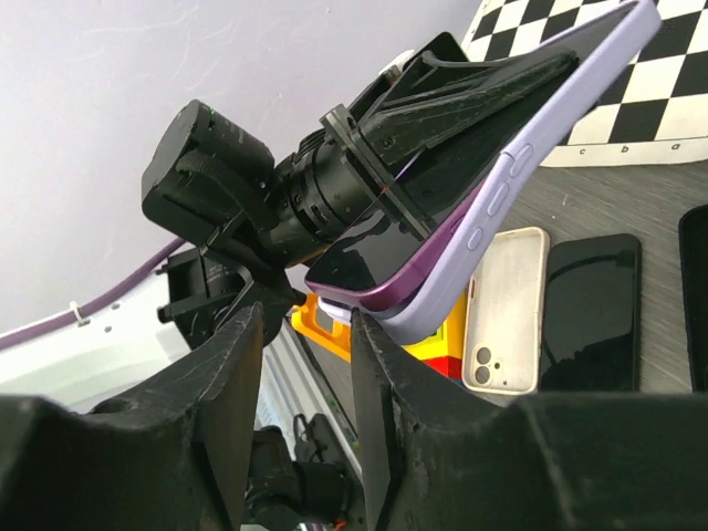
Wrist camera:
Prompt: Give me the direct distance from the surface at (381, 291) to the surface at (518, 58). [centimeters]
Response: 11.8 centimeters.

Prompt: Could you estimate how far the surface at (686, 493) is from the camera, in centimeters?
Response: 3.2 centimeters.

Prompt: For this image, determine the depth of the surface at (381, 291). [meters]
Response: 0.146 meters.

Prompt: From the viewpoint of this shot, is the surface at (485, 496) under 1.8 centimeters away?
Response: No.

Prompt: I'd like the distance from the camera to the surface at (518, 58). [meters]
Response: 0.195 meters.

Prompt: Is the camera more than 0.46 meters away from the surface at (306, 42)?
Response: Yes.

